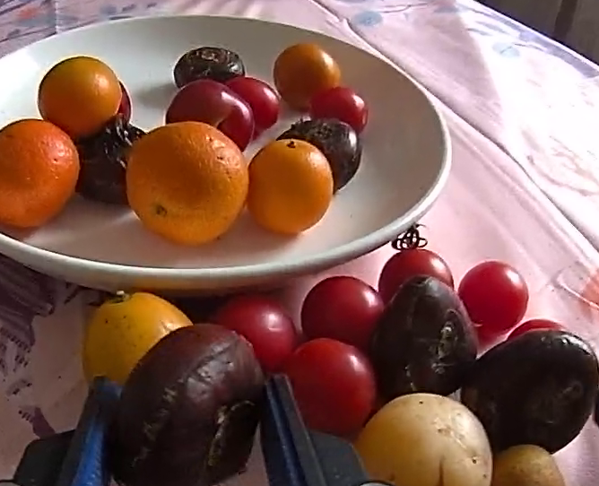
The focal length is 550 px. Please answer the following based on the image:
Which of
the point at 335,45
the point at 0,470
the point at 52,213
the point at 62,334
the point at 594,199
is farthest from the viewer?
the point at 335,45

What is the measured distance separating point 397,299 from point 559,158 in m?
0.227

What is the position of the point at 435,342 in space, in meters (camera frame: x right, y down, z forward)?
(0.044, 0.030, 0.169)

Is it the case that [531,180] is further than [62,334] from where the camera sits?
Yes

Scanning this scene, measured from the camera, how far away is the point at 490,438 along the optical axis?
15.7cm

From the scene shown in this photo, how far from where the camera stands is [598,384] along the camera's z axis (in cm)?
15.4

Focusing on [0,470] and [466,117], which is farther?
[466,117]

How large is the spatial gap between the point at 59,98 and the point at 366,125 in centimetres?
16.4

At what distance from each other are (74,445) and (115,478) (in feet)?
0.050

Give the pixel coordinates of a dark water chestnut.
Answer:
(187, 416)

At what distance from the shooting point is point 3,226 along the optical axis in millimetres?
198

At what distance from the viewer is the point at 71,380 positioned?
17.0 cm

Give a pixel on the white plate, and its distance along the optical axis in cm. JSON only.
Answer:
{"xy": [421, 169], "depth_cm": 25.0}

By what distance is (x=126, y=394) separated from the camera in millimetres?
100

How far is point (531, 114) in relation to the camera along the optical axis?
0.374m

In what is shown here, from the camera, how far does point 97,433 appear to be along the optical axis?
9.3 cm

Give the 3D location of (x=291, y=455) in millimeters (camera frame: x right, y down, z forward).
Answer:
(0, 38, 93)

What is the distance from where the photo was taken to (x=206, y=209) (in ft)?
0.641

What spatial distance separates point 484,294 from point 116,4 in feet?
1.457
